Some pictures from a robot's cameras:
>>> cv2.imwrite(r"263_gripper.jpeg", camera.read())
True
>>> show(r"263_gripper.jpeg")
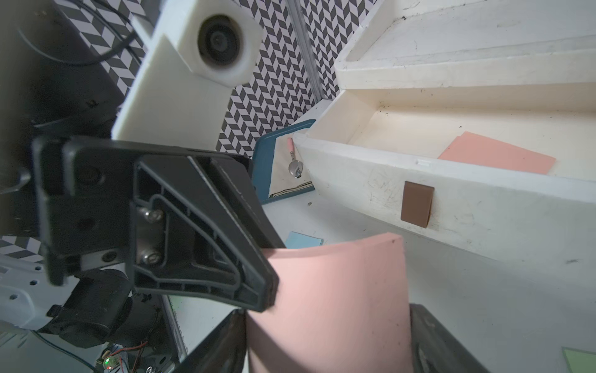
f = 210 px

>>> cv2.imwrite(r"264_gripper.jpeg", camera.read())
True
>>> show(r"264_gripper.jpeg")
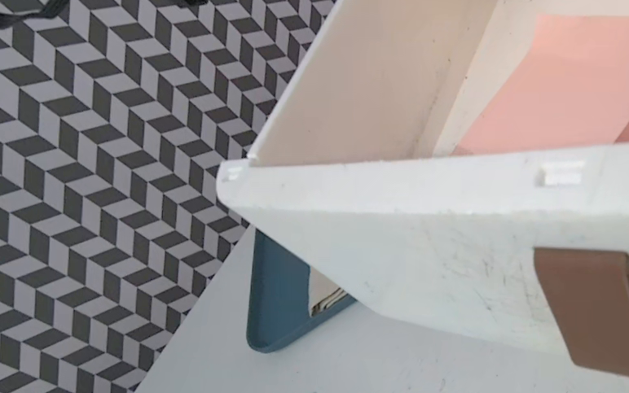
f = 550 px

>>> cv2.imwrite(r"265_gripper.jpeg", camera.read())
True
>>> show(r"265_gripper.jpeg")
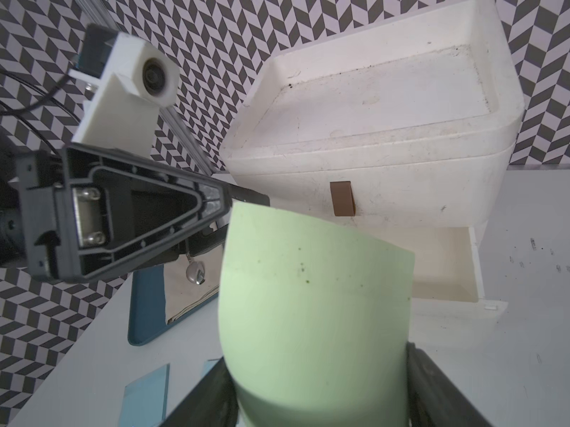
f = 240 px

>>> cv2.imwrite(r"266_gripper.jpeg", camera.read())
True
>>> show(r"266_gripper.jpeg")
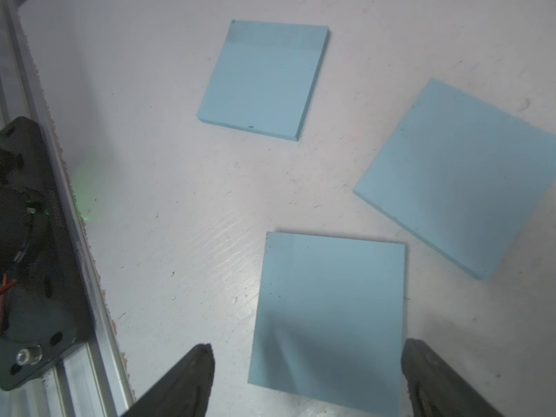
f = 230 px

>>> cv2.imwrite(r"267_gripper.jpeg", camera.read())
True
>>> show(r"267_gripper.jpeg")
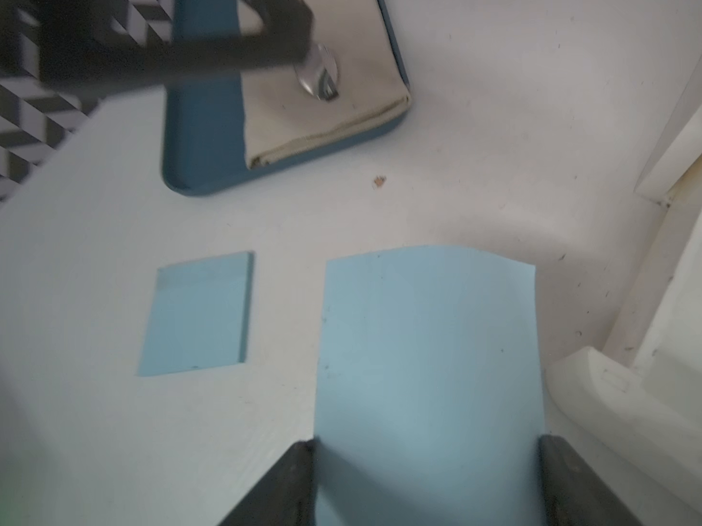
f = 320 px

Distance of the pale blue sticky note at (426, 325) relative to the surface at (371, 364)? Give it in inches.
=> 0.7 inches
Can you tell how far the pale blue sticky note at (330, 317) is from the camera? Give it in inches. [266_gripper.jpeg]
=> 4.8 inches
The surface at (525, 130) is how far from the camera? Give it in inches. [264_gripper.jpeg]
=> 7.0 inches
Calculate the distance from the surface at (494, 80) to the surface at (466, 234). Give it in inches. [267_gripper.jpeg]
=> 5.2 inches
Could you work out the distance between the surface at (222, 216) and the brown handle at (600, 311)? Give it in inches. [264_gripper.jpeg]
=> 25.7 inches
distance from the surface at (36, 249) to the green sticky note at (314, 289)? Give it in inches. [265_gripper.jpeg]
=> 6.1 inches
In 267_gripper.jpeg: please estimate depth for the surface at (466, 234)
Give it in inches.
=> 8.4 inches
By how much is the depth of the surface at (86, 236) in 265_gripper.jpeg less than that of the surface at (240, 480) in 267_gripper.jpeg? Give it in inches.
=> 3.0 inches
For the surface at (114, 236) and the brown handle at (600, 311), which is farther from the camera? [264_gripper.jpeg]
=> the surface at (114, 236)
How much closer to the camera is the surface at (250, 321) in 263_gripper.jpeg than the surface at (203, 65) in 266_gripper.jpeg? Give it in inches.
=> 4.4 inches
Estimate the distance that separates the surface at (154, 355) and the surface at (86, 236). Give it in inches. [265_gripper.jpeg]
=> 15.6 inches
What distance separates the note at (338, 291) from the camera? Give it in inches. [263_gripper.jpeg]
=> 2.8 inches
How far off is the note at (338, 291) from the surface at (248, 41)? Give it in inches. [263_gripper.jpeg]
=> 4.5 inches
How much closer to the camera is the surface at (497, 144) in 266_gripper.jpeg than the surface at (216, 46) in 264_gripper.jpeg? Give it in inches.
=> 22.8 inches
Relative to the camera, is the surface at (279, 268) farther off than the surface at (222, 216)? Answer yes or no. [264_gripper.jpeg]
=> no
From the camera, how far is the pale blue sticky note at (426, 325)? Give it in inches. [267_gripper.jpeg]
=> 3.5 inches
